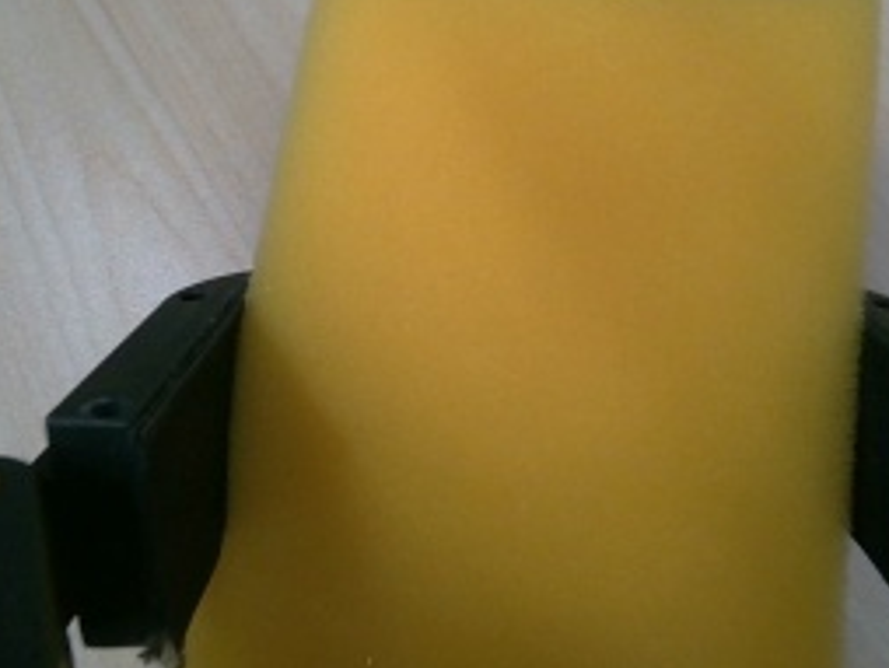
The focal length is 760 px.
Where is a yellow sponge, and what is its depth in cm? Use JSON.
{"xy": [551, 334], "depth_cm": 8.1}
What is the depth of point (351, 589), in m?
0.080
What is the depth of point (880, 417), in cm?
7.9
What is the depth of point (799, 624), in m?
0.077
